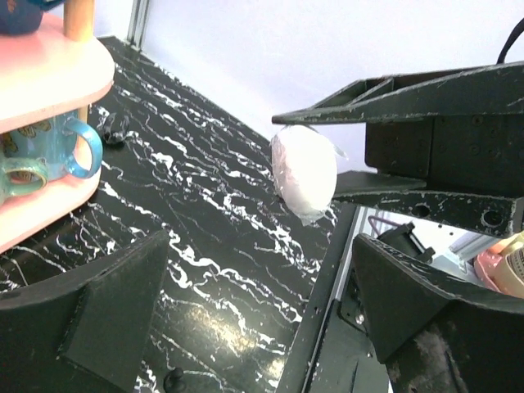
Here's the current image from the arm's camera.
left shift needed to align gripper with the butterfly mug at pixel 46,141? yes
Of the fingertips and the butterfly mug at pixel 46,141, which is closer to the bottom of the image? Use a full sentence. The fingertips are closer to the bottom edge than the butterfly mug at pixel 46,141.
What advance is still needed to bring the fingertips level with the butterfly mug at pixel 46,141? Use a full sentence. To be level with the butterfly mug at pixel 46,141, the gripper must still advance 8.2 inches.
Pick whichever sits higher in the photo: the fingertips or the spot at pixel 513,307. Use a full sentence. The fingertips are higher in the photo.
